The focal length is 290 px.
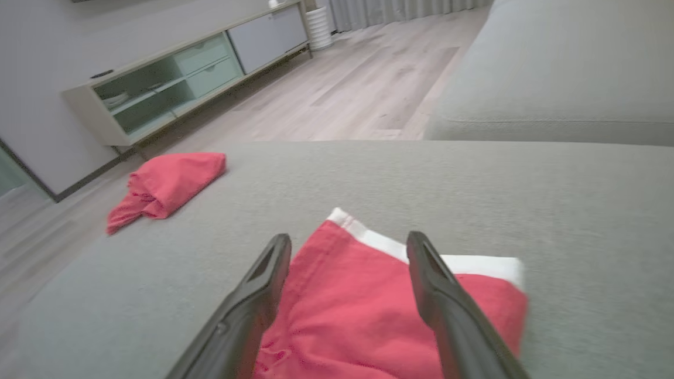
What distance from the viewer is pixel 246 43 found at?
7.719 ft

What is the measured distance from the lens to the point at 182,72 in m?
1.98

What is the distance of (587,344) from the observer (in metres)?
0.16

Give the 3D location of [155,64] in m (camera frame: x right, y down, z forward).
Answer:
(-1.196, -0.824, 1.983)

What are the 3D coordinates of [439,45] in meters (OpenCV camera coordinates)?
(0.773, -1.078, 2.247)

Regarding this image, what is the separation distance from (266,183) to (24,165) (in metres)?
2.05

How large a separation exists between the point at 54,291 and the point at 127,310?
0.19 meters

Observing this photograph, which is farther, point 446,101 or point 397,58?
point 397,58

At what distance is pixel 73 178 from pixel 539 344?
2.44 meters

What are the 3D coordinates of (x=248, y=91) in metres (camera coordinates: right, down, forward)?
(-0.777, -0.856, 2.648)

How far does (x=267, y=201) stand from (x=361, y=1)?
3994mm

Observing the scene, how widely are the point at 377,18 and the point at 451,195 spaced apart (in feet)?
13.05

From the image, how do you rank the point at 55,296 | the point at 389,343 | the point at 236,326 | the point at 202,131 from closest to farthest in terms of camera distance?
the point at 236,326 → the point at 389,343 → the point at 55,296 → the point at 202,131

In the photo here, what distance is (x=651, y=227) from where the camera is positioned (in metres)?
0.20

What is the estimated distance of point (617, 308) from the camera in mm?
168

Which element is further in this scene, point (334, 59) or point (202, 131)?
point (334, 59)

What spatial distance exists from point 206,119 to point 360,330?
2.44 meters

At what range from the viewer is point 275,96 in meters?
2.29

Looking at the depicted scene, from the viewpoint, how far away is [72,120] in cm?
179.1

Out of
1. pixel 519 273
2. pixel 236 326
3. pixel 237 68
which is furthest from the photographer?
pixel 237 68

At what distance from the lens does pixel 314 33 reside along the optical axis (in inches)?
125.41

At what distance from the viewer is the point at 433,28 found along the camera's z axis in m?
2.76

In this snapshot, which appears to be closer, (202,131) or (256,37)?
(202,131)
